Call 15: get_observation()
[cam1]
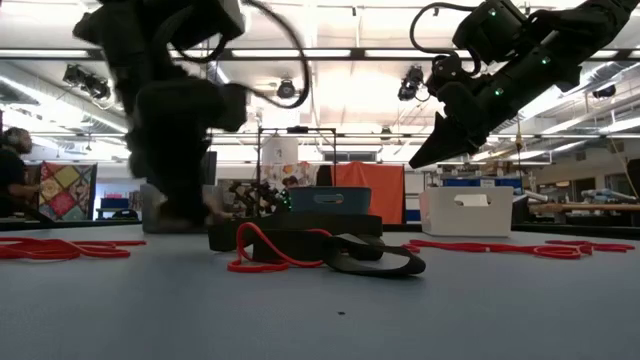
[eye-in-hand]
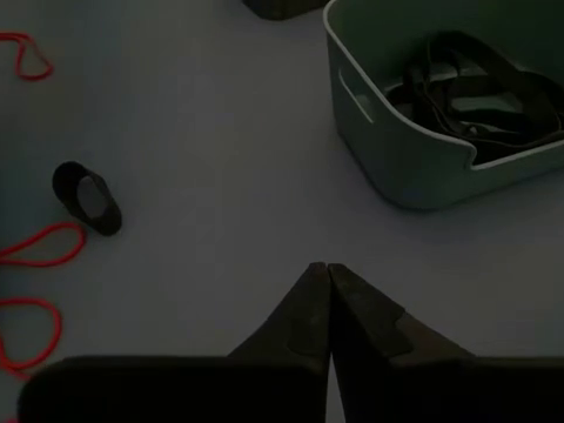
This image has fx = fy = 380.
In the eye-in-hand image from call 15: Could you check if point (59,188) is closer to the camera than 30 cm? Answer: Yes.
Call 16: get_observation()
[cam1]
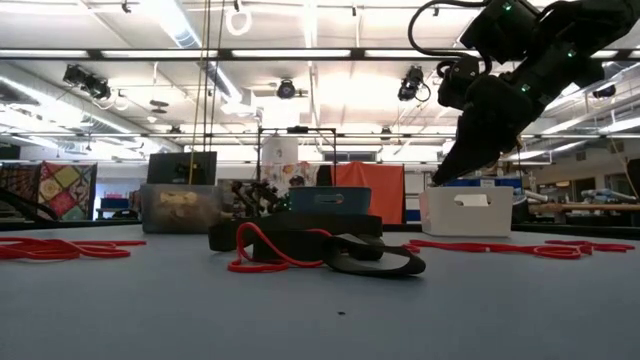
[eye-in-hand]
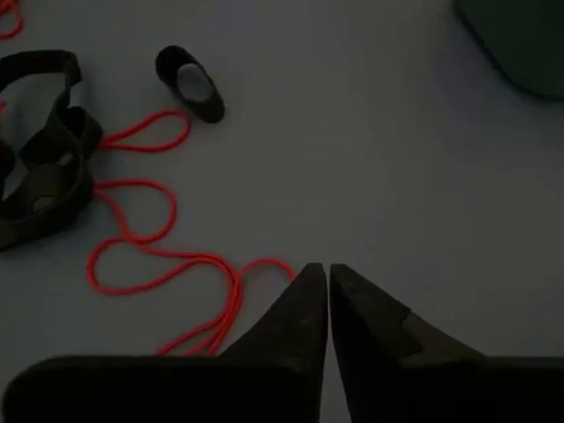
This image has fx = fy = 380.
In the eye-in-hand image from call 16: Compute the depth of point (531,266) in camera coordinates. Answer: 17.2 cm.
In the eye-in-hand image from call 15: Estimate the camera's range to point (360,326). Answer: 6.9 cm.
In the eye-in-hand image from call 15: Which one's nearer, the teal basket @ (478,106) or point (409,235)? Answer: Point (409,235).
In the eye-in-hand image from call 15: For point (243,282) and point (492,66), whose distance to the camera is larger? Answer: Point (492,66).
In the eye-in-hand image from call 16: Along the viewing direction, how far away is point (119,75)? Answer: 26.1 cm.
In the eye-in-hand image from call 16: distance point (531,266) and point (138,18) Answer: 30.1 cm.
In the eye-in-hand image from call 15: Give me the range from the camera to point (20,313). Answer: 21.2 cm.
